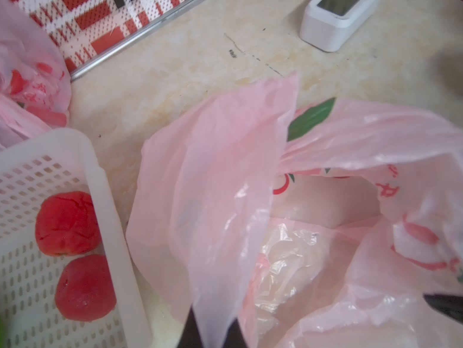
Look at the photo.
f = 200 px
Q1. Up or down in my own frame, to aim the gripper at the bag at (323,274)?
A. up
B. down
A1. B.

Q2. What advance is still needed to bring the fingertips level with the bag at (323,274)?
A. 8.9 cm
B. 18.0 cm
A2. A.

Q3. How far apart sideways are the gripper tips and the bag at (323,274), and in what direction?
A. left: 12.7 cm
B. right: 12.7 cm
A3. B.

